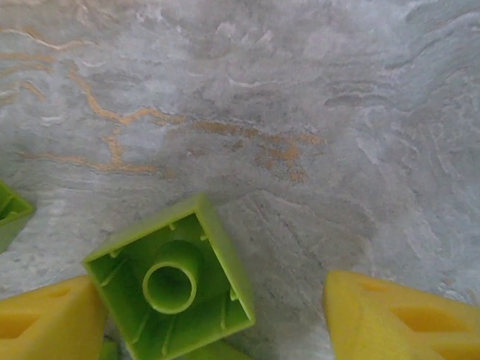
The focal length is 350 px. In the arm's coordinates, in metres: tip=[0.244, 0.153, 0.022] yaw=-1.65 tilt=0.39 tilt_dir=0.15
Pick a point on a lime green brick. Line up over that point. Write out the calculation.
Lime green brick: at (170, 292)
Spot straight below the gripper: (217, 277)
Gap right in the image ≈ -0.012 m
Gap up in the image ≈ 0.000 m
Image right, in the arm's axes = (cos(yaw), sin(yaw)) = (cos(-1.65), sin(-1.65)) = (-0.079, -0.997)
Image up, in the arm's axes = (-sin(yaw), cos(yaw)) = (0.997, -0.079)
Move = gap right × image right + gap up × image up = -0.012 × (-0.079, -0.997) + 0.000 × (0.997, -0.079) = (0.001, 0.012) m
New position = tip + move = (0.244, 0.153) + (0.001, 0.012) = (0.245, 0.165) m
Distance to move = √(0.001² + 0.012²) = 0.012 m
Already lined up (within 0.02 m)? 0.012 < 0.02, so yes
